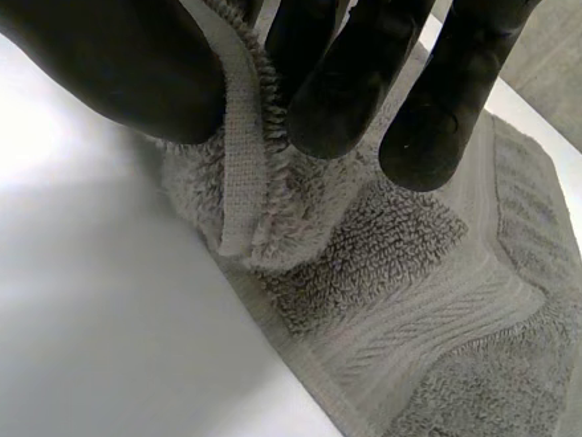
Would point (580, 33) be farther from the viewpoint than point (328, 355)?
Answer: Yes
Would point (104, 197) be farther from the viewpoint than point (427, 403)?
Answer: No
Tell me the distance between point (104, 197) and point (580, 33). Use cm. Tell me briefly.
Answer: Just about 60.9 centimeters.
